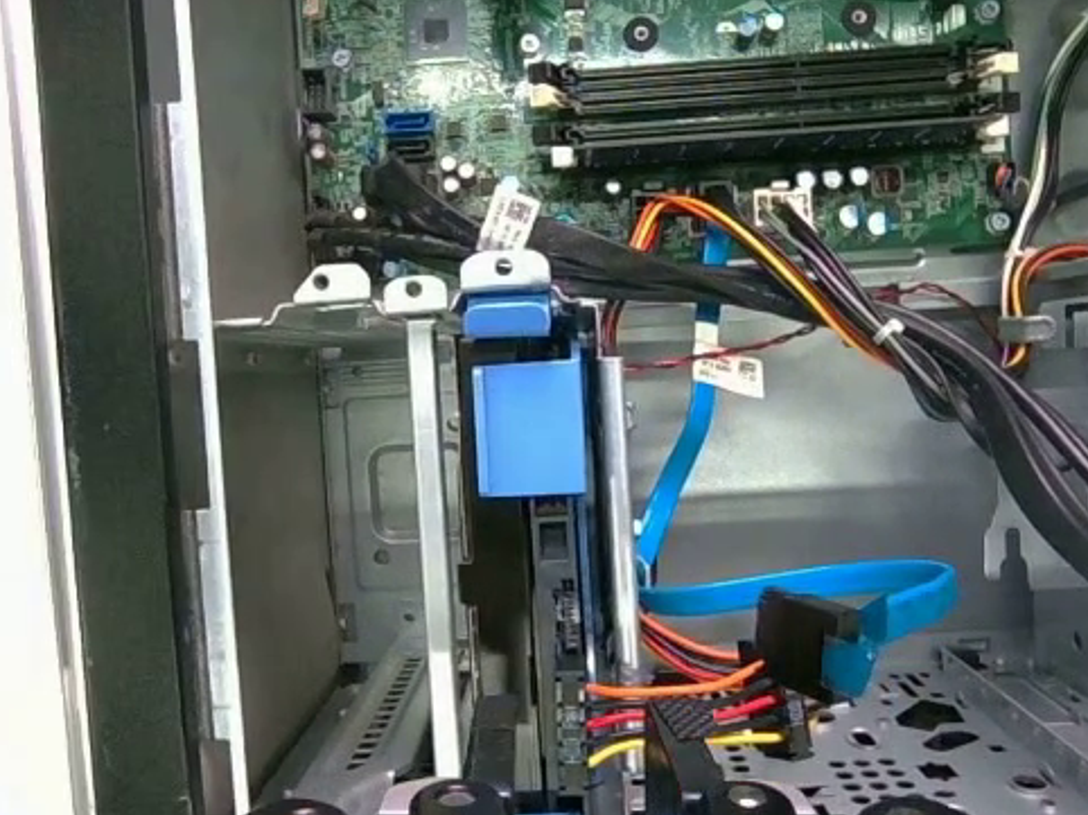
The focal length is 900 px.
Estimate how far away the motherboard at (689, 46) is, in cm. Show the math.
Physical size ≈ 23.8 cm
Edge pixels: (301, 46), (1005, 46)
Size in pixels = 1005 - 301 = 704 px
Distance = focal length · physical size / size in pixels = 900 · 23.8 / 704 = 30.4 cm
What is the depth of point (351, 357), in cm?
33.2
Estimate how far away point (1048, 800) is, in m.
0.224
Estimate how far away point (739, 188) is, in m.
0.305
